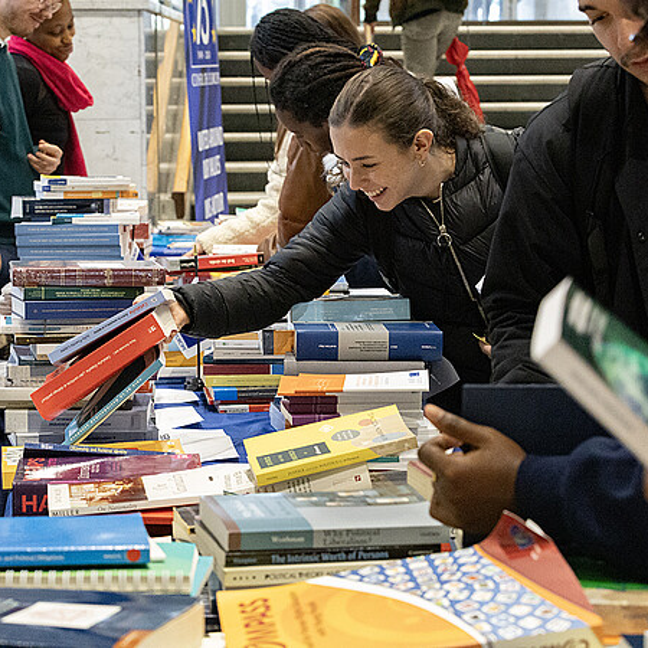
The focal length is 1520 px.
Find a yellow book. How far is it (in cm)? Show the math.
Location: (327, 445)
Endpoints: (248, 461), (408, 428)
Apparent size = √((408 - 248)² + (461 - 428)²) = 163 px
Physical size ≈ 21.0 cm
Depth = focal length · physical size / apparent size = 1520 · 21.0 / 163 = 195.8 cm
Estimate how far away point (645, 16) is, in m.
1.33
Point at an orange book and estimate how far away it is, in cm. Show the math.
Location: (101, 365)
Endpoints: (36, 408), (170, 316)
Apparent size = √((170 - 36)² + (408 - 316)²) = 163 px
Physical size ≈ 23.9 cm
Depth = focal length · physical size / apparent size = 1520 · 23.9 / 163 = 222.9 cm
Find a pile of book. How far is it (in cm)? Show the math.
Location: (314, 533)
Endpoints: (196, 542), (450, 527)
Apparent size = √((450 - 196)² + (542 - 527)²) = 254 px
Physical size ≈ 26.8 cm
Depth = focal length · physical size / apparent size = 1520 · 26.8 / 254 = 160.4 cm
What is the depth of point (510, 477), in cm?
147.5
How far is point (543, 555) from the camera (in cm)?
147.1
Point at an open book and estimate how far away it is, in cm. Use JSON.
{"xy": [635, 388], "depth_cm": 107.2}
